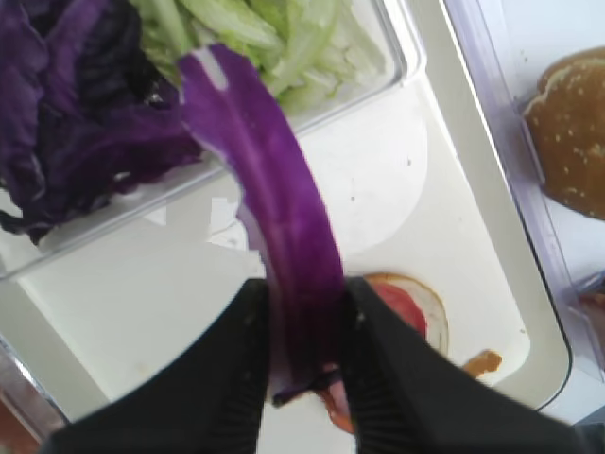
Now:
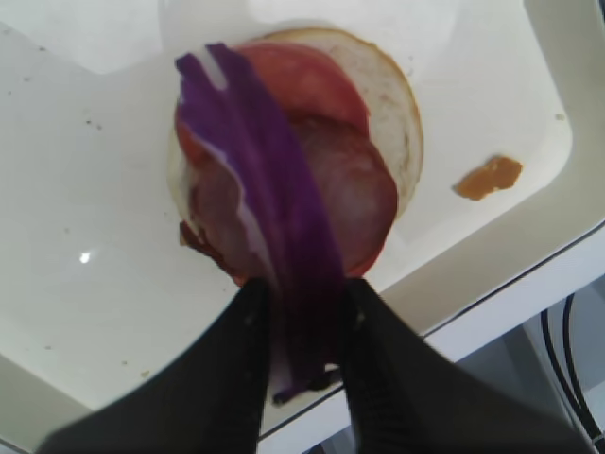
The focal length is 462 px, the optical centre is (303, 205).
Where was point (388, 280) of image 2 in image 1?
hidden
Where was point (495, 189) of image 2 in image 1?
[486, 371]
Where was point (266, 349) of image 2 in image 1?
on the gripper
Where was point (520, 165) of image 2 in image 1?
[500, 358]
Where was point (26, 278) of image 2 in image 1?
hidden
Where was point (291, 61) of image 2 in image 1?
[392, 295]
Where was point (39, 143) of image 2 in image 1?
hidden
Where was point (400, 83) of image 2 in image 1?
[440, 307]
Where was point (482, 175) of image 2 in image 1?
[478, 361]
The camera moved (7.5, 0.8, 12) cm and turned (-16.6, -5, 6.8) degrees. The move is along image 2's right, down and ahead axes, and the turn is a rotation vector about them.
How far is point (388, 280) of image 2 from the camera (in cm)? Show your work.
Same point in image 1: hidden, so can't triangulate
Estimated depth ≈ 20.3 cm
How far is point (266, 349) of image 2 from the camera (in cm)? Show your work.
Same point in image 1: it moves with the camera, so can't triangulate
Estimated depth ≈ 10.7 cm
